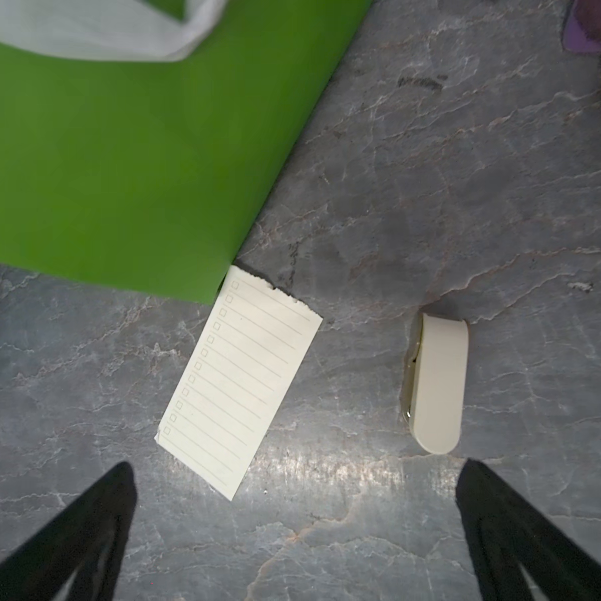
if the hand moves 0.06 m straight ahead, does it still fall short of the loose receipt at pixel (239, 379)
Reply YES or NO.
YES
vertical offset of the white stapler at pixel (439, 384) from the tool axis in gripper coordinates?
down by 0.027 m
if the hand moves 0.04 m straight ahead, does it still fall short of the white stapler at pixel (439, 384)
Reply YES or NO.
YES
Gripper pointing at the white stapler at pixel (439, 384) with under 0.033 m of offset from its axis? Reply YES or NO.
NO
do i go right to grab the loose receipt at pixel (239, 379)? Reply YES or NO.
NO
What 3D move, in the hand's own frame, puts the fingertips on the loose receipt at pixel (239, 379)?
left by 0.040 m, down by 0.065 m, forward by 0.119 m
